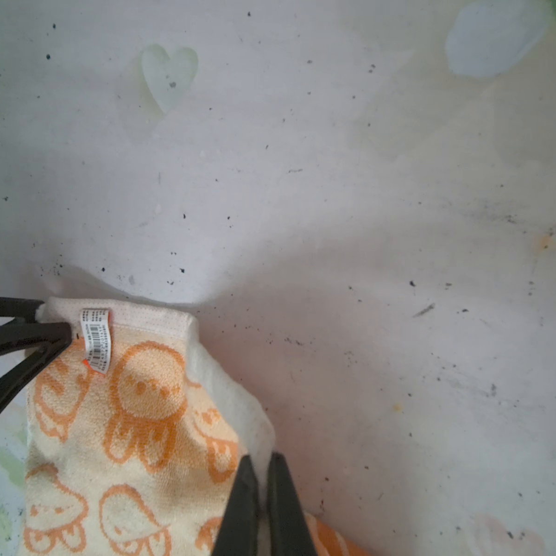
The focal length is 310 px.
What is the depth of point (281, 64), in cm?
16.1
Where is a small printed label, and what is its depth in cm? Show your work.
Location: (93, 317)
Opposite edges: (94, 309), (98, 371)
Apparent span = √((98 - 94)² + (371 - 309)²) = 62 px
Actual span ≈ 3.5 cm
Distance = focal length · actual span / apparent span = 310 · 3.5 / 62 = 17.5 cm
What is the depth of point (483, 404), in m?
0.158
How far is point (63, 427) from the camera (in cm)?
19.1
